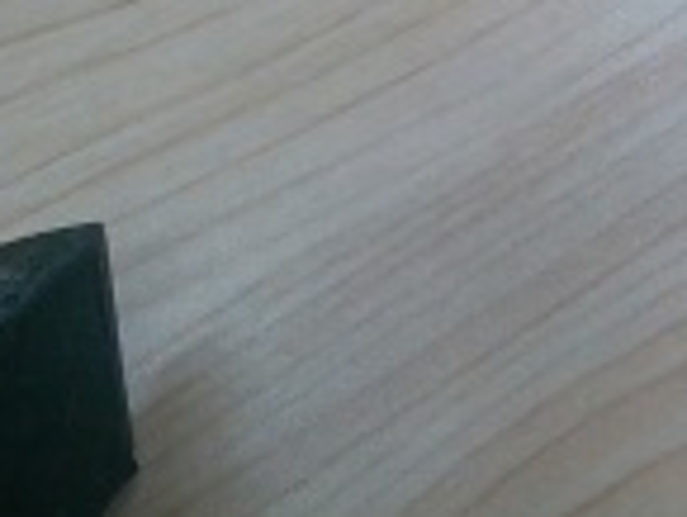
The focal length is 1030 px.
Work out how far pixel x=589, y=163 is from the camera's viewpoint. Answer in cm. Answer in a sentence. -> Relative to the camera, pixel x=589, y=163 sits at a depth of 10.6 cm.
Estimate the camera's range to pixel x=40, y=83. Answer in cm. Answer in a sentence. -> Looking through the camera, pixel x=40, y=83 is about 12.0 cm away.
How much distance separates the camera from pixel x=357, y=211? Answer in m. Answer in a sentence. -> Pixel x=357, y=211 sits 0.108 m from the camera.
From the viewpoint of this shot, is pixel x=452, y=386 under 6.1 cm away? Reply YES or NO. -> NO
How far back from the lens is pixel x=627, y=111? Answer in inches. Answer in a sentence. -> Pixel x=627, y=111 has a depth from the camera of 4.2 in.
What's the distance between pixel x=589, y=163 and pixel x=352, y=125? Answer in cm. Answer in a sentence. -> The segment joining pixel x=589, y=163 and pixel x=352, y=125 has a length of 2.6 cm.
